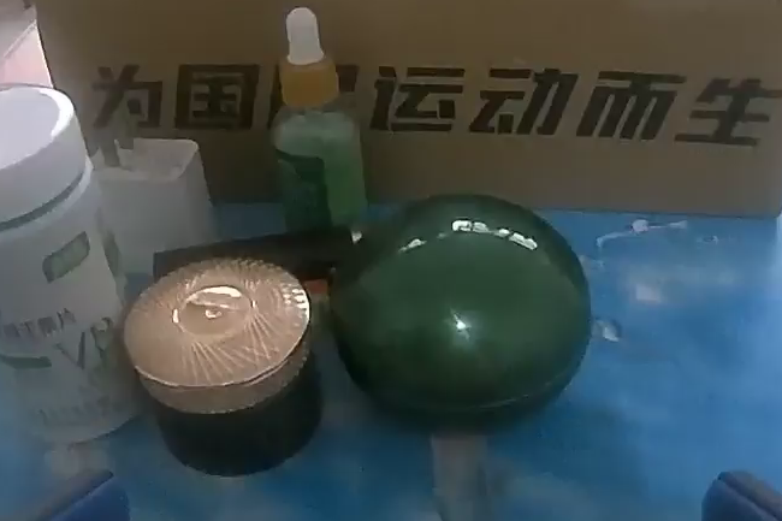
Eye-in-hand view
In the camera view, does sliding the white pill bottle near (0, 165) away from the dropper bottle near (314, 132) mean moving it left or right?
left
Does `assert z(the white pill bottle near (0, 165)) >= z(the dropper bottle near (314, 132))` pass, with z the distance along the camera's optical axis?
no
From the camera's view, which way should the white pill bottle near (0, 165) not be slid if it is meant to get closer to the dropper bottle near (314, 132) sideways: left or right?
left
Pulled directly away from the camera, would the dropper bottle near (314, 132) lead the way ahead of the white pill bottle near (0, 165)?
yes
